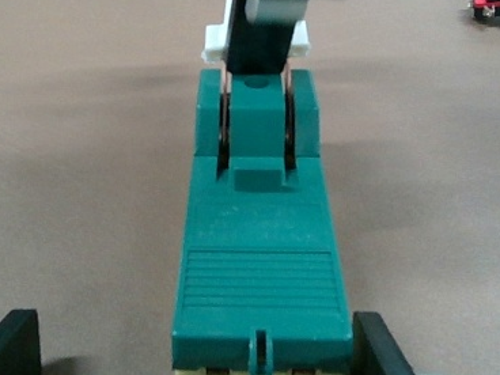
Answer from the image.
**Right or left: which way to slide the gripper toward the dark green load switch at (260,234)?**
right

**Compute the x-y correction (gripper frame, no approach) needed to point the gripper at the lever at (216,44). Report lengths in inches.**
0.2 to the right; 3.8 up

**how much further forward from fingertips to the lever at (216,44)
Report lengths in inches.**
1.8

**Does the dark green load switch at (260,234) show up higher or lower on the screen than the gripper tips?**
higher

